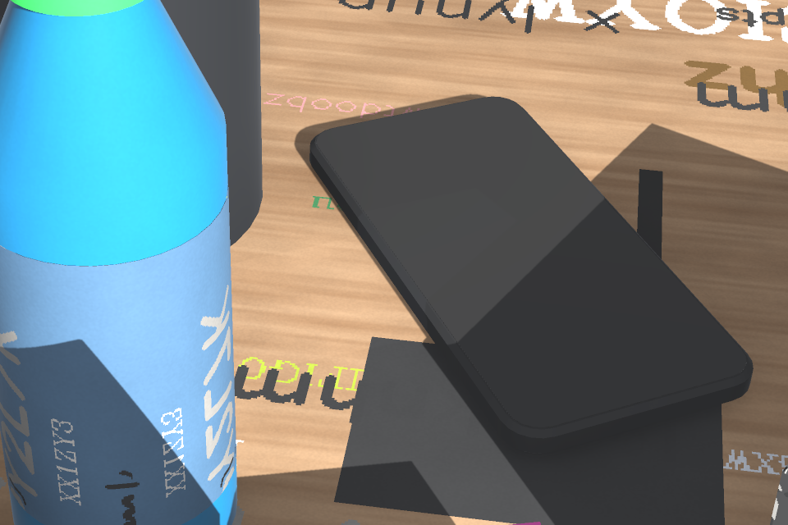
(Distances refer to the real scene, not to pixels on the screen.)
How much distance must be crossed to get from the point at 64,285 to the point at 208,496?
0.072 metres

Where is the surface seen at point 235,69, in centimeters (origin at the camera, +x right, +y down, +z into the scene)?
(-4.2, -5.1, 45.5)

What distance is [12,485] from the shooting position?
1.249 ft

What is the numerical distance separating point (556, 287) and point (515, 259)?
0.052ft

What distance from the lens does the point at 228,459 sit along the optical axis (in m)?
0.385

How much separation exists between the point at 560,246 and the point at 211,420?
0.470 feet

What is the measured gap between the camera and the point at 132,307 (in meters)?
0.336

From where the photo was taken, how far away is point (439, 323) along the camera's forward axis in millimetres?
449

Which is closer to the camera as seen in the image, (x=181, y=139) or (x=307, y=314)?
(x=181, y=139)

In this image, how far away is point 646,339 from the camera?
44.6 cm

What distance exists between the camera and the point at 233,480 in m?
0.394

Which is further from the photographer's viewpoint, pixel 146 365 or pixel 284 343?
pixel 284 343

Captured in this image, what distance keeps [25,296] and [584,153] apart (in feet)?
0.780

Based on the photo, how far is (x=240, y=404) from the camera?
43.3 cm

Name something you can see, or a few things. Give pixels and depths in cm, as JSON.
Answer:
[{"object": "phone", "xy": [527, 275], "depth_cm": 46.6}]

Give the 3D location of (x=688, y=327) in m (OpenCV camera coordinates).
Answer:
(0.077, 0.017, 0.450)

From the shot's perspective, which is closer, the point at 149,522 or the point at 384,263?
the point at 149,522

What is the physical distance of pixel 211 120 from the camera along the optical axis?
13.18 inches
